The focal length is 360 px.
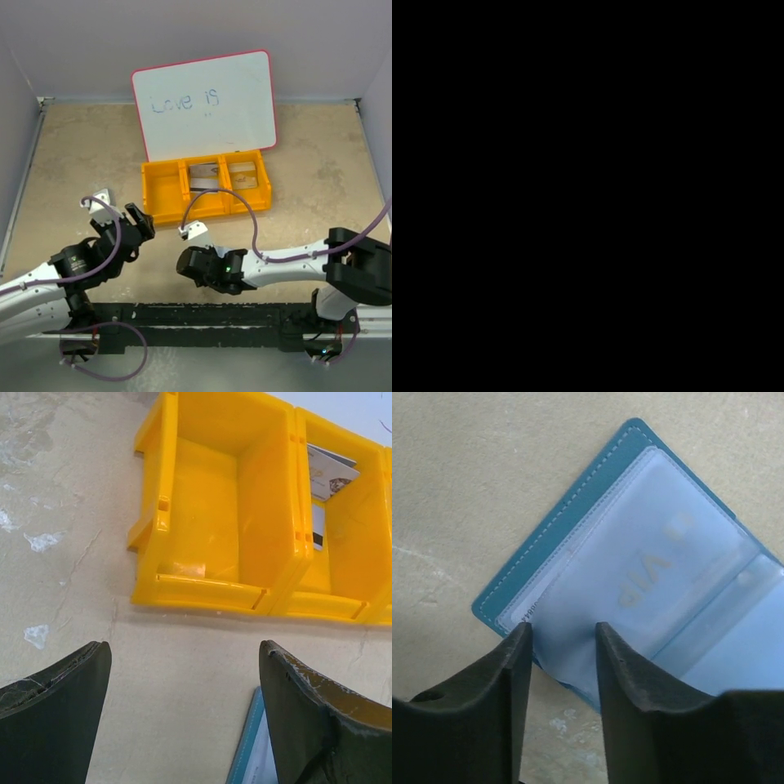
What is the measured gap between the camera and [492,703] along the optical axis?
0.07 metres

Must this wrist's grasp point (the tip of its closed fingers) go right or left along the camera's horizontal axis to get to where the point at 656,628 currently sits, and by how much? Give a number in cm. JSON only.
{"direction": "right", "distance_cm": 4.0}

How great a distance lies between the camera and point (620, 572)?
152mm

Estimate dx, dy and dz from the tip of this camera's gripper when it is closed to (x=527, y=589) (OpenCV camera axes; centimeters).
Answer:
(-1.6, -1.7, 0.4)

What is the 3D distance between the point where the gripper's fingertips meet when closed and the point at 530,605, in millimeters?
19

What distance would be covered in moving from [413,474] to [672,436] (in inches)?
4.17

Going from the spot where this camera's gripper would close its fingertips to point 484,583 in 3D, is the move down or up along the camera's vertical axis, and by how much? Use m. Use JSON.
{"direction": "up", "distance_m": 0.020}

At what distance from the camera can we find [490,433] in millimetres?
140

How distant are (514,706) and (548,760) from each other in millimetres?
109

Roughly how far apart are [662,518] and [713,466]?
29 mm

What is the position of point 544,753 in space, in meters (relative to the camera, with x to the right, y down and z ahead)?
(-0.022, 0.082, 0.172)

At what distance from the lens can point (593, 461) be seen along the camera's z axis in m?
0.14

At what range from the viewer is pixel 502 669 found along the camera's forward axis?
9.1 cm

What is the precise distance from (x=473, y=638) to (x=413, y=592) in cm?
3.3

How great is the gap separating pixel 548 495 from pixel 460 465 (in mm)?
38

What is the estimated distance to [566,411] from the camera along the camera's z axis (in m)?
0.14

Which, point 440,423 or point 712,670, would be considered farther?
point 712,670

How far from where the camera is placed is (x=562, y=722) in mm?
169

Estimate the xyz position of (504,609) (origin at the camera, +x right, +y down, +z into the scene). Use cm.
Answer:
(-3.7, 1.0, 15.5)

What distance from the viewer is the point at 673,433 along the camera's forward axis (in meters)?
0.14

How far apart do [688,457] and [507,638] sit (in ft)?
0.33

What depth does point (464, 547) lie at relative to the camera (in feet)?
0.49

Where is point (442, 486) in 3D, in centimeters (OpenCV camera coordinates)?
(-6.0, -4.2, 14.3)

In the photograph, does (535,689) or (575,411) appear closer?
(575,411)
